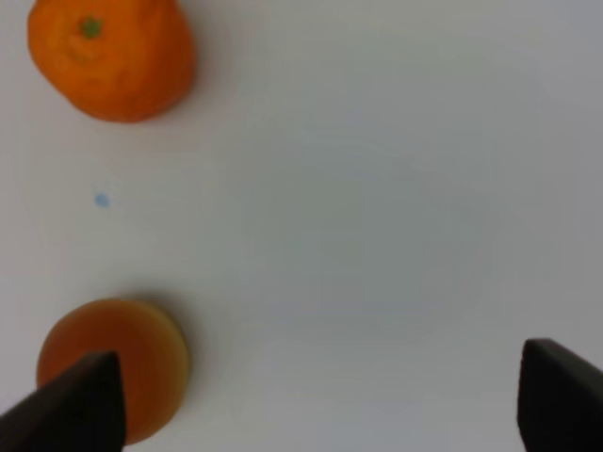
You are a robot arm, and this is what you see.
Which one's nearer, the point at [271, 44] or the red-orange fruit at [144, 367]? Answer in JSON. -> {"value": "red-orange fruit at [144, 367]"}
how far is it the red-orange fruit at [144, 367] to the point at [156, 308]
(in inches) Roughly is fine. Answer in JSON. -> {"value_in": 2}
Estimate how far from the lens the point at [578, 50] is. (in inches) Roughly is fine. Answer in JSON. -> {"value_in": 11}
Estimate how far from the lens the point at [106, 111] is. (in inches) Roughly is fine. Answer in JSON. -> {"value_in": 10}
